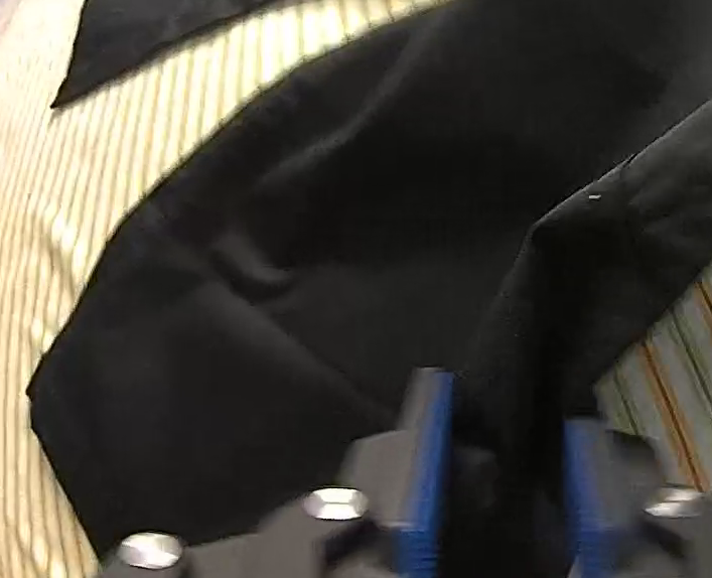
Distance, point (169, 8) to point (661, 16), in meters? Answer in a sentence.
The vector from point (169, 8) to point (661, 16) has a length of 0.231 metres.
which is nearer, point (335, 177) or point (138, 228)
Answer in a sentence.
Between point (138, 228) and point (335, 177), the nearer to the camera turns out to be point (335, 177).
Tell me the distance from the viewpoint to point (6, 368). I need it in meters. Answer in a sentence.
The photo places point (6, 368) at a depth of 0.216 metres.
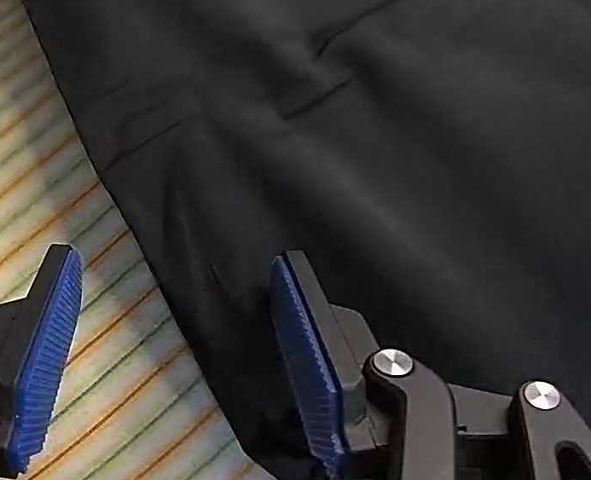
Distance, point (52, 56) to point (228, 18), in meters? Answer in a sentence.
The vector from point (52, 56) to point (228, 18) has a length of 0.065 metres.
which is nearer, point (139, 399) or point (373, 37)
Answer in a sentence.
Between point (373, 37) and point (139, 399), the nearer to the camera turns out to be point (139, 399).
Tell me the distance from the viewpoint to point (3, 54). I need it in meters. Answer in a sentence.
The photo places point (3, 54) at a depth of 0.176 metres.
